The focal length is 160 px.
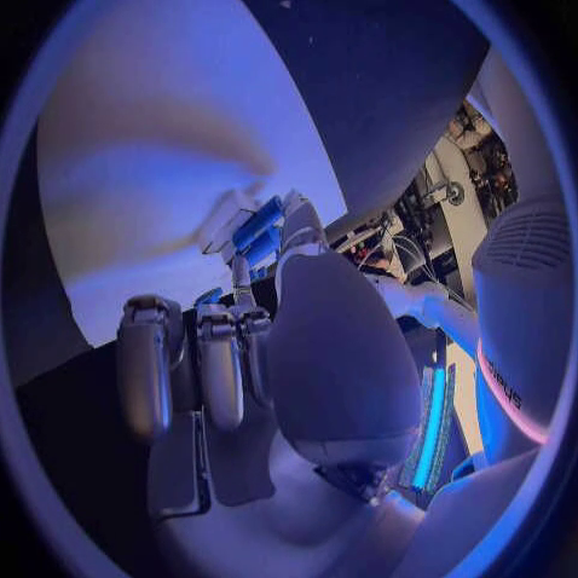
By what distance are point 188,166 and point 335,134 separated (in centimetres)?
10.3

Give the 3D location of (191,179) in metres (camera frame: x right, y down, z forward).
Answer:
(-0.054, -0.049, 0.073)

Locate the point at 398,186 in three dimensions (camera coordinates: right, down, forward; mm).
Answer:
(278, -206, 327)

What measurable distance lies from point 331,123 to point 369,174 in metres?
0.142

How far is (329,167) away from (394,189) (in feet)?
1.064

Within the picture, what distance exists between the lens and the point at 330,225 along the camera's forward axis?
356 millimetres

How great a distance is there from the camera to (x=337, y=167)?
0.143m

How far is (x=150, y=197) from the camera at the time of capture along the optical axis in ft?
0.206

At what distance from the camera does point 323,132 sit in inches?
3.60

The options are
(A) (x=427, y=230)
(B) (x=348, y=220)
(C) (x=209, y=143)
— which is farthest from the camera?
(A) (x=427, y=230)

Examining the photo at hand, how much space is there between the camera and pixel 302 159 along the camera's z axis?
0.109 meters

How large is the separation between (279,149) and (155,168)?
2.87 inches

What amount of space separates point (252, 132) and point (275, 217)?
52 millimetres

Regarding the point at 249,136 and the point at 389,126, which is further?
the point at 389,126

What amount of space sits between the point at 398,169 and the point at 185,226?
324 mm

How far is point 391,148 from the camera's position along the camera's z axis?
14.7 cm

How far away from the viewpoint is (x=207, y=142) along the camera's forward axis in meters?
0.059

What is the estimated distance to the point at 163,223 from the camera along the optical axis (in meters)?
0.086

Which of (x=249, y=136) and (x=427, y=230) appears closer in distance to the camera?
(x=249, y=136)

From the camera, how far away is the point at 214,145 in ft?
0.209

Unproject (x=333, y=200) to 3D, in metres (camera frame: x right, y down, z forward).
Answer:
(0.064, -0.102, 0.216)

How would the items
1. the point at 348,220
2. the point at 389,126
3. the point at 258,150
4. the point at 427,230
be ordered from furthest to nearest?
the point at 427,230, the point at 348,220, the point at 389,126, the point at 258,150

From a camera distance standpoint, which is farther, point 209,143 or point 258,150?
point 258,150
